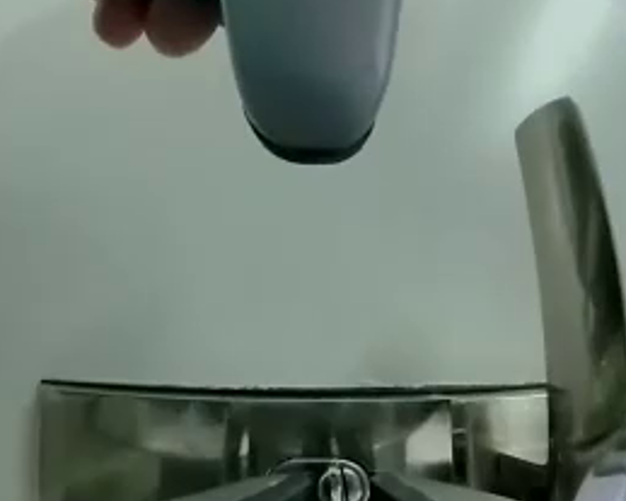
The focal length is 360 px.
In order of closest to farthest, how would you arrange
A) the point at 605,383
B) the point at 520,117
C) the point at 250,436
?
the point at 605,383 → the point at 250,436 → the point at 520,117

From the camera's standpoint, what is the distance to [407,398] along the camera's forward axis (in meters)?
0.129

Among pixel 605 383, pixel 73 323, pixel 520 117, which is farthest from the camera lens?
pixel 520 117

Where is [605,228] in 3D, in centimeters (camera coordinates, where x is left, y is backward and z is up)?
(-7.9, -8.3, 0.8)

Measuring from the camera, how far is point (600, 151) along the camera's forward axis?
0.178 m

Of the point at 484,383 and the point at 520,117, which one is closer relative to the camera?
the point at 484,383

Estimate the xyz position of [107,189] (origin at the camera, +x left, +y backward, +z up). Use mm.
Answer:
(107, -179, 33)

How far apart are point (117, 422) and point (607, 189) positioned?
0.890ft

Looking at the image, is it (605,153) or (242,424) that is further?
(605,153)

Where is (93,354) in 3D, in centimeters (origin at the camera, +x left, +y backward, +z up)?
(9.9, -14.6, -4.4)

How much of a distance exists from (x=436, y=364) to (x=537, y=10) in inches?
10.58

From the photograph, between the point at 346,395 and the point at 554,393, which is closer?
the point at 554,393

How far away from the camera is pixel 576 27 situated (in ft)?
0.716

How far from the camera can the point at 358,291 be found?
15.2 centimetres

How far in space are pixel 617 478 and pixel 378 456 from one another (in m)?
0.077

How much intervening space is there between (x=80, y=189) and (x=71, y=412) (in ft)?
0.373

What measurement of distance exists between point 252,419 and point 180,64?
204mm

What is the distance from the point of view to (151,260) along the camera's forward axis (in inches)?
6.39

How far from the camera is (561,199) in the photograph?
0.093 m

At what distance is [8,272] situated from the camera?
0.164m

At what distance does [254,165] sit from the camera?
179 millimetres

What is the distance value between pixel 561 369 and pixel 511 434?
5.3 cm

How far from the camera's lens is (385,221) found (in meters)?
0.165
